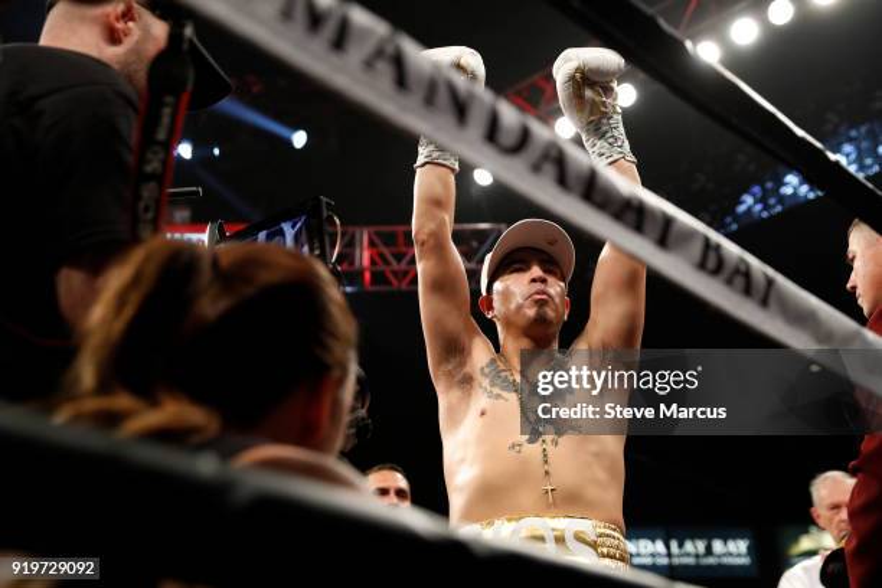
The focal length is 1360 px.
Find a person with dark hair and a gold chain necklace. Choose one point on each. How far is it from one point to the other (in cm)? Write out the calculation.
Person with dark hair: at (525, 319), depth ≈ 321.7 cm
Gold chain necklace: at (542, 438), depth ≈ 298.8 cm
Difference across the image ≈ 26.0 cm
Depth difference = 321.7 - 298.8 = 22.9 cm
Straight-line distance = √(difference across the image² + depth difference²) = √(26.0² + 22.9²) = 34.6 cm
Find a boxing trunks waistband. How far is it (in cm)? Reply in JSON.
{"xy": [561, 536], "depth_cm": 278.1}
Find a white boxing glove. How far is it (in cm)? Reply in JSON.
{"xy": [467, 72], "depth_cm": 283.3}
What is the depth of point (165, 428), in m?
1.62
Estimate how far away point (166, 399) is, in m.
1.66
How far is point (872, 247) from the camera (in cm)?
284.4
